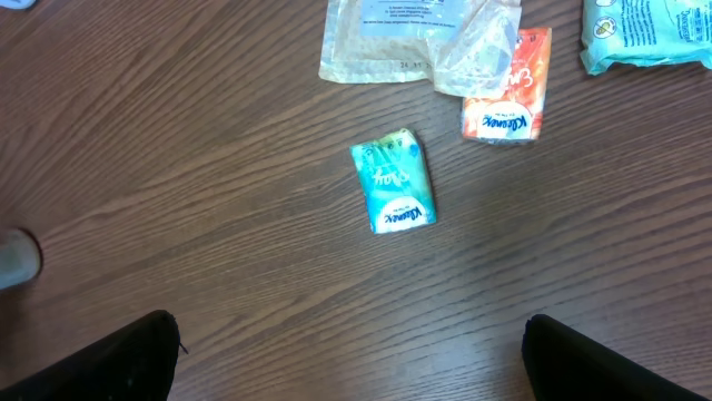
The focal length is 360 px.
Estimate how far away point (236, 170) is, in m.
0.34
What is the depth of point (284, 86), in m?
0.32
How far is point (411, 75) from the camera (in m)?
0.28
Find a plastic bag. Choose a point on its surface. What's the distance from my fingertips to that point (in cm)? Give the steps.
Where the fingertips would meet: at (351, 331), depth: about 9.5 cm
Plastic bag: at (441, 40), depth: about 24.9 cm
Forward = object depth - fingertip depth = 24.9 - 9.5 = 15.4 cm
Right of the fingertips: about 6.1 cm
Down from the fingertips: about -14.4 cm
Distance = sqrt(forward^2 + right^2 + down^2) = sqrt(15.4^2 + 6.1^2 + (-14.4)^2) = 21.9 cm
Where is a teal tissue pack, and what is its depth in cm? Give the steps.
Pixel: (389, 159)
Edge pixels: (383, 138), (407, 229)
Apparent size = sqrt((407 - 383)^2 + (229 - 138)^2) = 94 px
True size: about 7.1 cm
Depth = focal length * true size / apparent size = 360 * 7.1 / 94 = 27.2 cm
